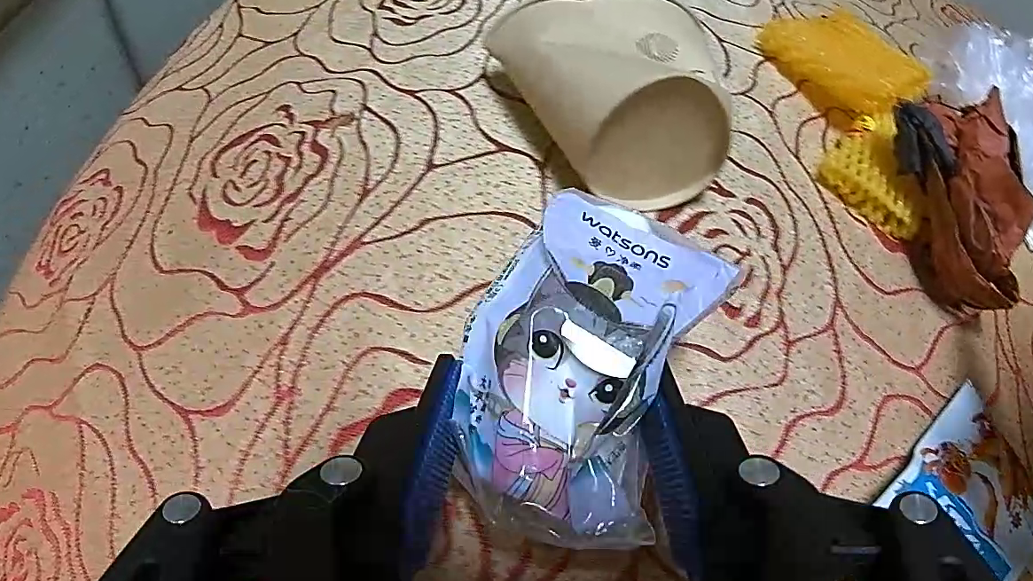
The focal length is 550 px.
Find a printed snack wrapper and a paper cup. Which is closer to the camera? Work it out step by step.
Printed snack wrapper: at (572, 333), depth ≈ 10.9 cm
Paper cup: at (616, 72), depth ≈ 16.0 cm
Depths: 10.9 < 16.0
Answer: printed snack wrapper
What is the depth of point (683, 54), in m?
0.20
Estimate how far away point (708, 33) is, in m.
0.27
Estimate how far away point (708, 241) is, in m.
0.18
